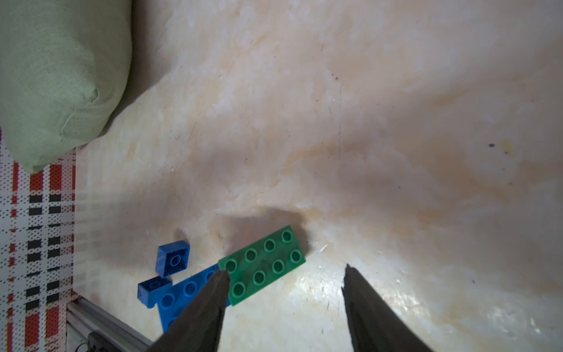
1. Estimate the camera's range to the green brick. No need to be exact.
155 millimetres.
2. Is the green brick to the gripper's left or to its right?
Left.
